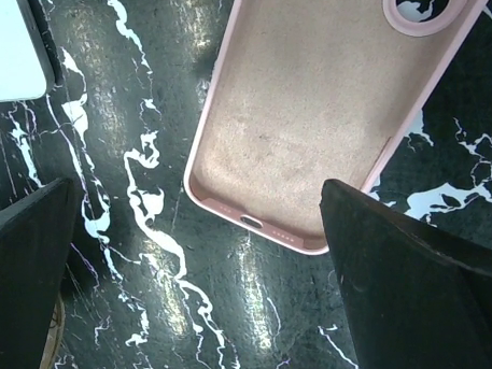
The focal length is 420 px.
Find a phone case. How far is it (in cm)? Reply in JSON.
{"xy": [323, 79], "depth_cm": 16.4}
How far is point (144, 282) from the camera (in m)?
0.27
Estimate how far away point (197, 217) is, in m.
0.22
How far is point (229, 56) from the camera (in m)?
0.17
